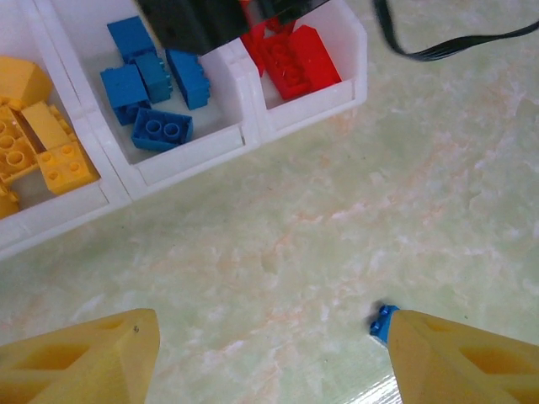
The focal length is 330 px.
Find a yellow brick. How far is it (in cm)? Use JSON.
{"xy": [25, 84], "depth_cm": 27.6}
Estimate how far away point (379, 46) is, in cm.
39.2
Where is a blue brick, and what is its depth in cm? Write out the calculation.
Position in the image: (122, 82)
Edges: (117, 68), (136, 117)
Apparent size = sqrt((136 - 117)^2 + (117 - 68)^2) = 53 px
Actual size: about 4.6 cm
Distance from the camera = focal length * actual size / apparent size = 330 * 4.6 / 53 = 28.6 cm
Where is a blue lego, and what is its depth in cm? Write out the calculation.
Position in the image: (160, 130)
Edges: (134, 127), (191, 137)
Apparent size = sqrt((191 - 134)^2 + (137 - 127)^2) = 58 px
Actual size: about 5.0 cm
Distance from the camera = focal length * actual size / apparent size = 330 * 5.0 / 58 = 28.4 cm
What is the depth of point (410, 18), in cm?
41.3
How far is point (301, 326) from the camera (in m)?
0.287
